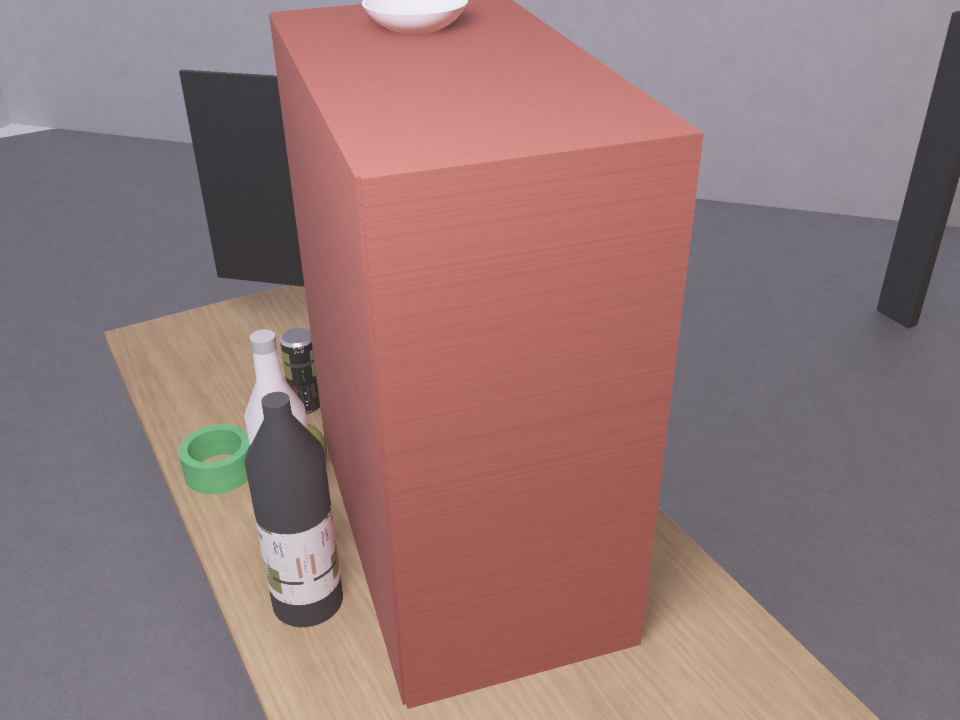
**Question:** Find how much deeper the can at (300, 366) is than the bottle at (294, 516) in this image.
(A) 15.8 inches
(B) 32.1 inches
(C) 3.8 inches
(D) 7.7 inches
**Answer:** (A) 15.8 inches

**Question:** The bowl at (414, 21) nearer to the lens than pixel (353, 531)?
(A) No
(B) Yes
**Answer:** (B) Yes

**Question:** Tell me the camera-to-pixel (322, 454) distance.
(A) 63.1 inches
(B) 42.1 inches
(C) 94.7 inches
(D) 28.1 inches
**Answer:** (B) 42.1 inches

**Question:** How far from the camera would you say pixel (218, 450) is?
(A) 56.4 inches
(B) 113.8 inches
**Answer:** (A) 56.4 inches

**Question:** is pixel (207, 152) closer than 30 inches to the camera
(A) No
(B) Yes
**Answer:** (A) No

